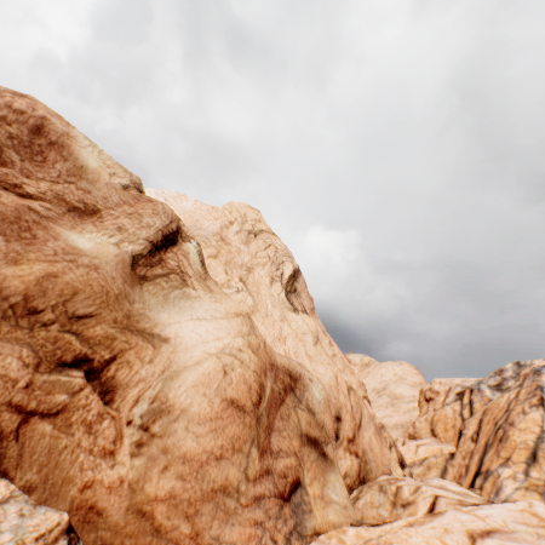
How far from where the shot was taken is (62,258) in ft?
32.6

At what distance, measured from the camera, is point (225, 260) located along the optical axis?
19.7m

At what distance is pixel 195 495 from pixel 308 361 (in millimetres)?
8960

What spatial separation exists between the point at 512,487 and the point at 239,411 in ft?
56.0

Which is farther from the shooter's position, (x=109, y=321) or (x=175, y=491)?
(x=109, y=321)

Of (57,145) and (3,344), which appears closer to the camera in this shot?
(3,344)

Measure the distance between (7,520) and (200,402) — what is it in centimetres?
423

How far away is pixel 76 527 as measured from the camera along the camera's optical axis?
806cm

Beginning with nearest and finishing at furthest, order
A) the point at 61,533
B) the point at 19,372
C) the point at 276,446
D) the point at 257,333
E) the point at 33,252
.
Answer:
the point at 61,533
the point at 19,372
the point at 33,252
the point at 276,446
the point at 257,333

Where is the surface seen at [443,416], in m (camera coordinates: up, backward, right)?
(-14.60, -39.90, 17.33)

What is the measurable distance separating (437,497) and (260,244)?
13627 mm

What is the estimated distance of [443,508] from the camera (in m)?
10.4

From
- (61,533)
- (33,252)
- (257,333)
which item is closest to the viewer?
(61,533)

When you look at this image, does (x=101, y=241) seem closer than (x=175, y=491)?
No

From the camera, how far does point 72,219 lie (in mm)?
11028

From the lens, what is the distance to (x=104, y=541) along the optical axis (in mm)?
8175

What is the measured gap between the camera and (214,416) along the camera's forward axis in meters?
9.47

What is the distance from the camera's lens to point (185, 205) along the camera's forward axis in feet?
78.3

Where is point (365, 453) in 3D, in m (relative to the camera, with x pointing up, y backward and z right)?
(-7.46, -16.06, 3.78)

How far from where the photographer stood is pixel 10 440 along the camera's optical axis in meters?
8.01

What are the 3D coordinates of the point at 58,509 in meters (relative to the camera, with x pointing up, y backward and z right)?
(-4.96, -7.98, -4.49)

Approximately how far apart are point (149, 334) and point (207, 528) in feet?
15.8

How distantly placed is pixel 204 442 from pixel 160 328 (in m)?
3.19
